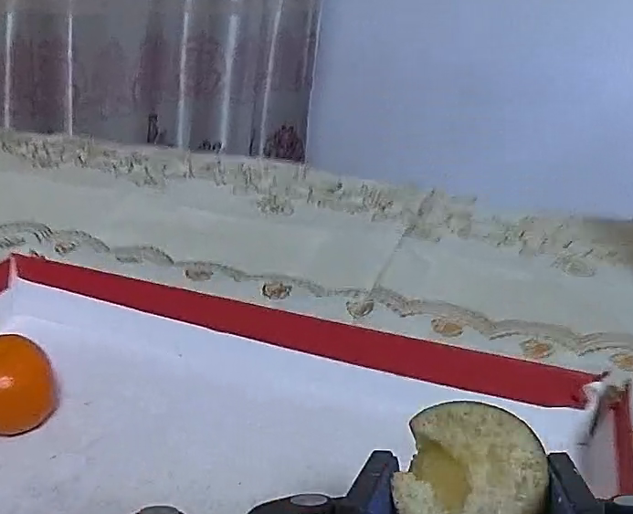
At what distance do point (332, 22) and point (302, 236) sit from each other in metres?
0.945

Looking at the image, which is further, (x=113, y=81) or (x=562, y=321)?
(x=113, y=81)

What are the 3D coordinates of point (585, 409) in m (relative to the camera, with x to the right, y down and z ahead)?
(0.119, 0.068, 0.283)

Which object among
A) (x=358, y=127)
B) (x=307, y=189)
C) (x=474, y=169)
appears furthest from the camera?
(x=358, y=127)

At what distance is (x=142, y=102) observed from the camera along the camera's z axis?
3.863 feet

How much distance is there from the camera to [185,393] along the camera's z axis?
0.310 m

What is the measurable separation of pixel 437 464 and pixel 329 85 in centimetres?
130.8

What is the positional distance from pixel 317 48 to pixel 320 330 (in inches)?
45.31

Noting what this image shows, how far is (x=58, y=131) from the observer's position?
41.40 inches

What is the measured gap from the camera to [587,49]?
3.318 ft

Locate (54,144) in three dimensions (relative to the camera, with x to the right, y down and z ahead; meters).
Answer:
(-0.282, -0.119, 0.683)

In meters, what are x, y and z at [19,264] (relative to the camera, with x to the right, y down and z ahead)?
(-0.168, 0.002, 0.358)

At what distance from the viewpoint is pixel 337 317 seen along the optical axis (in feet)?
1.289

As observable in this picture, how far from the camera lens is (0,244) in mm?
459

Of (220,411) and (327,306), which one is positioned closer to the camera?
(220,411)

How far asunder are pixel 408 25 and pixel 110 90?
55.0 centimetres

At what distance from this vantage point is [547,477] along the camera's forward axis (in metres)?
0.117

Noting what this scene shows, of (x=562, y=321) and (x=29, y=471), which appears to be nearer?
(x=29, y=471)

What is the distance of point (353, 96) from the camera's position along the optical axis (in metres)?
1.341

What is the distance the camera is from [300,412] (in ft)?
0.989

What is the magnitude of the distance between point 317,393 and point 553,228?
13.59 inches

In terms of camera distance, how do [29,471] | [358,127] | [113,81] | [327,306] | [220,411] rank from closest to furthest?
[29,471] < [220,411] < [327,306] < [113,81] < [358,127]

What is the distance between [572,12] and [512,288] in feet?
2.469
